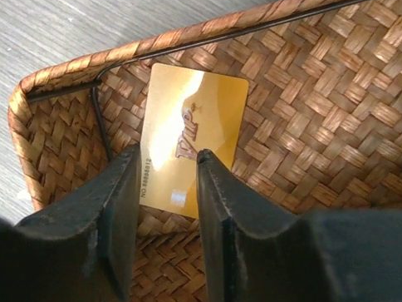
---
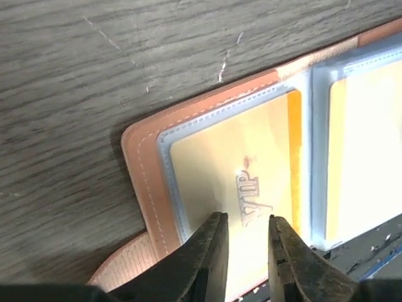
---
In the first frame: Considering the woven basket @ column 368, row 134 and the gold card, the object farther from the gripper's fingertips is the woven basket.
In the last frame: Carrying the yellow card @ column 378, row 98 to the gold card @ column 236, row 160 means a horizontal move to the left in the frame.
